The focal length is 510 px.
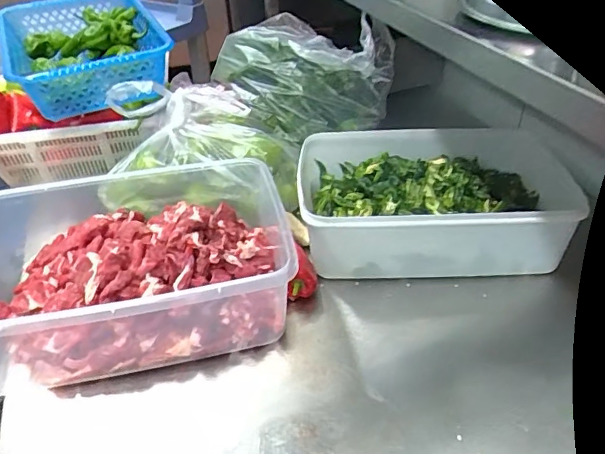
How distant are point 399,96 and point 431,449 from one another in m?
0.753

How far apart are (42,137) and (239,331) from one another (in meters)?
0.424

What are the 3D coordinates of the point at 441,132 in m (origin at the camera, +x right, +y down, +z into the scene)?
(0.189, -0.129, 0.695)

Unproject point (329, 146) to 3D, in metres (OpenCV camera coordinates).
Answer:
(0.038, -0.111, 0.711)

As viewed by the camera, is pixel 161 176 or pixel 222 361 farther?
pixel 161 176

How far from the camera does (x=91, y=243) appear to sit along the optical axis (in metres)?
0.551

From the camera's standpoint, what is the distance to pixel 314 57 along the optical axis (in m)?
0.754

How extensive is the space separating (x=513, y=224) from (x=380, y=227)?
0.465 feet

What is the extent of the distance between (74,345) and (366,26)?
21.18 inches

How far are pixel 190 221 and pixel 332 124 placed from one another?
31.4cm

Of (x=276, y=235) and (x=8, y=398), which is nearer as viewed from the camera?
(x=8, y=398)

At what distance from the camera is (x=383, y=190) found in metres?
0.652

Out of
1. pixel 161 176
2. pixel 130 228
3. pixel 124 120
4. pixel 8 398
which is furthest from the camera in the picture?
pixel 124 120

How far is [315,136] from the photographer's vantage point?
705 mm

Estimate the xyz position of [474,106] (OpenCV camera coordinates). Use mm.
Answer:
(349, -244, 1042)

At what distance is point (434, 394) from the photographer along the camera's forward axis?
484 millimetres

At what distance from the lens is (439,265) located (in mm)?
590

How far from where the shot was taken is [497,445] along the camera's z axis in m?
0.441

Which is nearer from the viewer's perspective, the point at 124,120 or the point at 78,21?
the point at 124,120

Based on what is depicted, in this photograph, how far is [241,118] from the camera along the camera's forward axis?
72.6cm

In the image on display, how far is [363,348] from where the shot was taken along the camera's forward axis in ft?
1.737

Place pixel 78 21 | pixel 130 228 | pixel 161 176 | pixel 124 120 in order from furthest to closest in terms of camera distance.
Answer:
pixel 78 21, pixel 124 120, pixel 161 176, pixel 130 228

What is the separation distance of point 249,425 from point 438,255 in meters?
0.275
